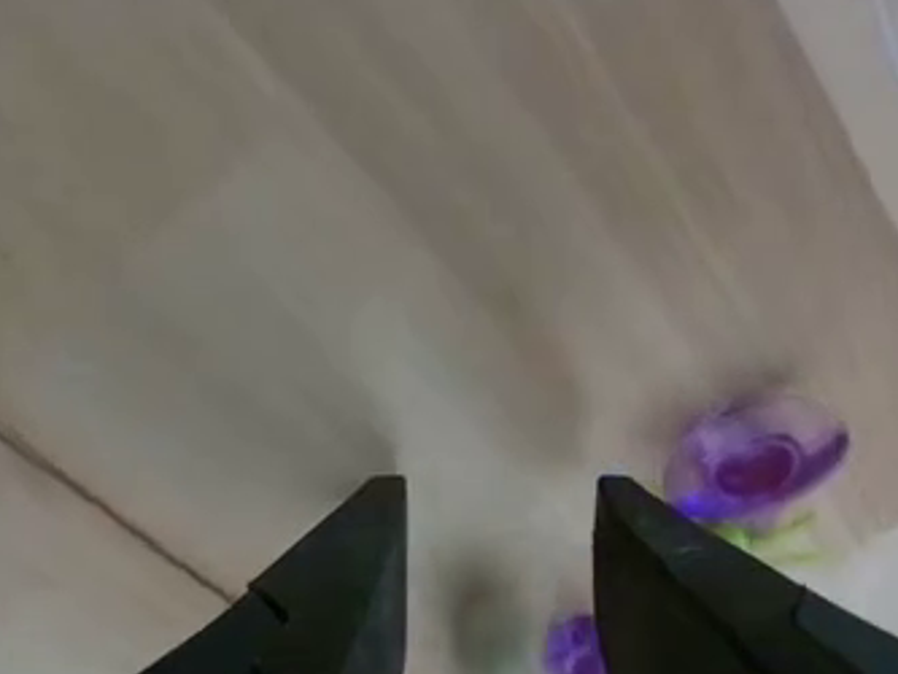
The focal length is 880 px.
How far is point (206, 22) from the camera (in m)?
0.08
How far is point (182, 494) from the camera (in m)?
0.11
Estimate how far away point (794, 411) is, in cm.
11.6
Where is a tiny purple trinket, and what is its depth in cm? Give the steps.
Location: (759, 451)
Edge pixels: (710, 413), (791, 503)
Apparent size = √((791 − 710)² + (503 − 413)²) = 121 px
Actual size ≈ 1.7 cm
Distance from the camera = focal length × actual size / apparent size = 880 × 1.7 / 121 = 12.4 cm
